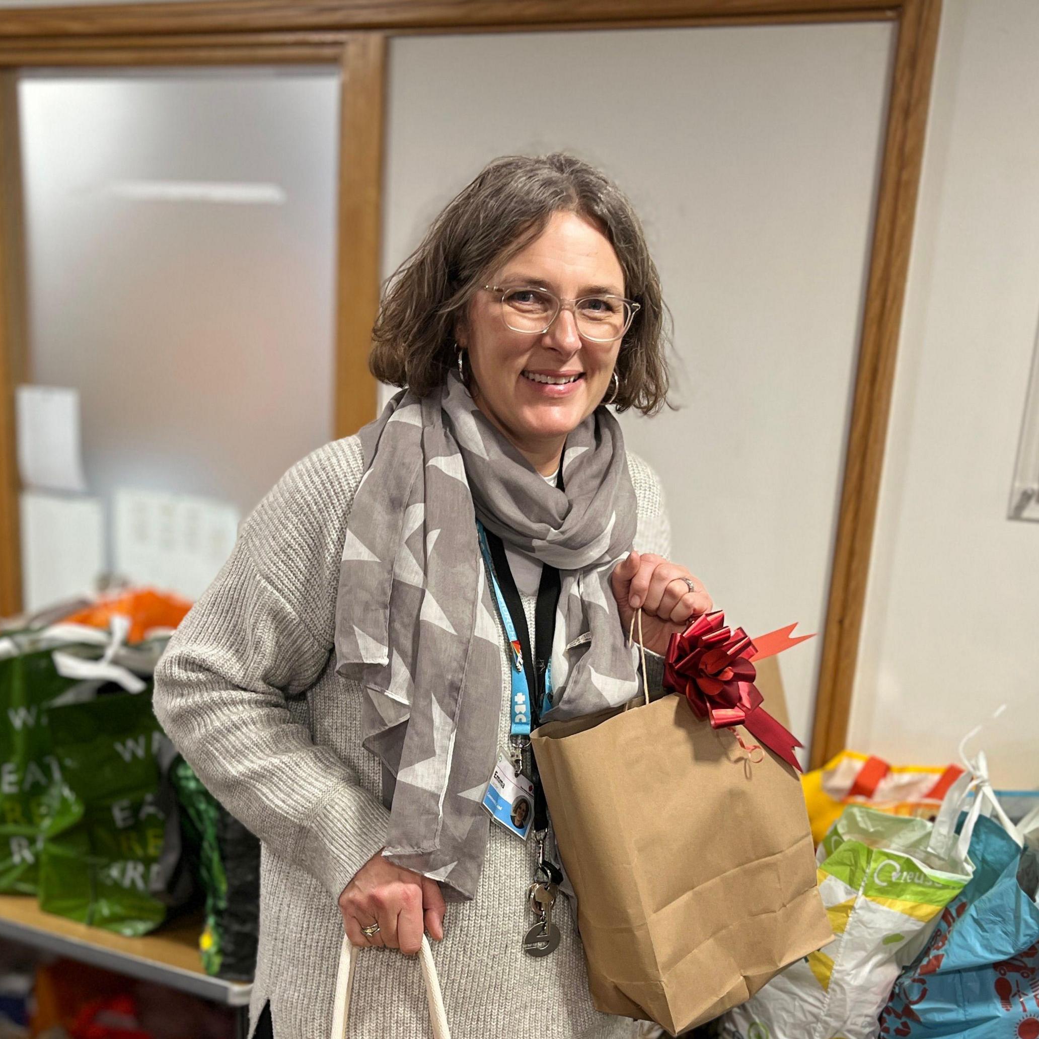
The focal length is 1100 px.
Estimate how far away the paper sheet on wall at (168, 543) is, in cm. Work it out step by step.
Opposite edges: (113, 540), (236, 540)
Actual span ≈ 27.6 cm
Apparent span = 236 − 113 = 123 px
Depth = focal length × actual span ÷ apparent span = 1100 × 27.6 ÷ 123 = 246.8 cm
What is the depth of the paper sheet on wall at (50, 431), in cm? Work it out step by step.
Opposite edges: (46, 386), (54, 490)
Actual span ≈ 23.7 cm
Apparent span = √((54 − 46)² + (490 − 386)²) = 104 px
Depth = focal length × actual span ÷ apparent span = 1100 × 23.7 ÷ 104 = 250.7 cm
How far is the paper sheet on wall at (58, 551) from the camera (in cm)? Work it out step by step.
Opposite edges: (34, 489), (34, 611)
Actual span ≈ 28.2 cm
Apparent span = 611 − 489 = 122 px
Depth = focal length × actual span ÷ apparent span = 1100 × 28.2 ÷ 122 = 254.3 cm
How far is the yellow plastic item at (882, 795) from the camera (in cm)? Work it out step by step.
Opposite edges: (805, 803), (963, 769)
Actual span ≈ 26.2 cm
Apparent span = √((963 − 805)² + (803 − 769)²) = 162 px
Depth = focal length × actual span ÷ apparent span = 1100 × 26.2 ÷ 162 = 177.9 cm
